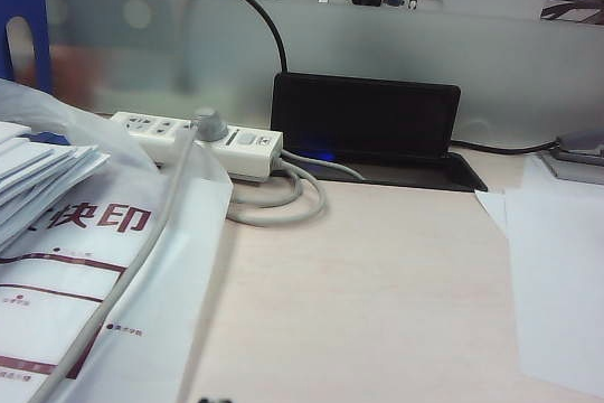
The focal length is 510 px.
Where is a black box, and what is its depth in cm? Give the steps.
Location: (366, 120)
Opposite edges: (271, 123), (450, 137)
Span in the image = sqrt((450 - 271)^2 + (137 - 123)^2) = 180 px
Actual span ≈ 22.6 cm
Depth = focal length * actual span / span in the image = 510 * 22.6 / 180 = 64.0 cm
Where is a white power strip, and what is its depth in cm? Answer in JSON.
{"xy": [251, 159], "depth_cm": 50.7}
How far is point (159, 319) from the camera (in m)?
0.311
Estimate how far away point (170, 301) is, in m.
0.326
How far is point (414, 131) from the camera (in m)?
0.638
